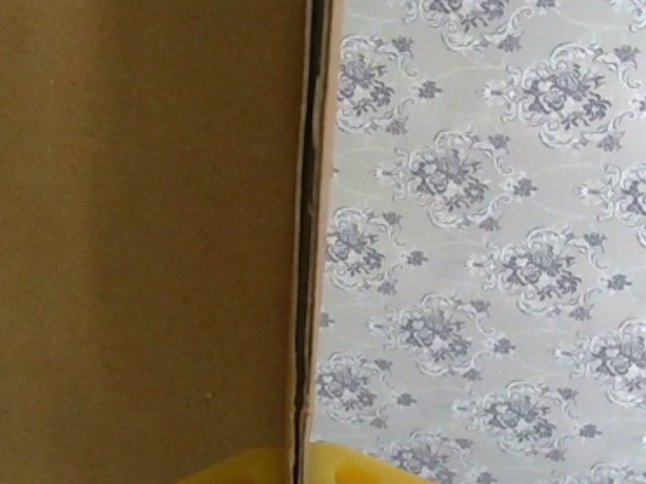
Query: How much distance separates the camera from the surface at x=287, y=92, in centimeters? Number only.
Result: 11
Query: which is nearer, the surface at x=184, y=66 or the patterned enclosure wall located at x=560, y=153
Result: surface at x=184, y=66
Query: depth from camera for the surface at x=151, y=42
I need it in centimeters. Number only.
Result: 11
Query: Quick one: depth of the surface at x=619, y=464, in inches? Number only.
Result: 20
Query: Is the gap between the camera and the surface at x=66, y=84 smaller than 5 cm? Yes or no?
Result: No
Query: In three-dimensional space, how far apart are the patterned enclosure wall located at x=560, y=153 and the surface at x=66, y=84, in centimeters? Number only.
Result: 37
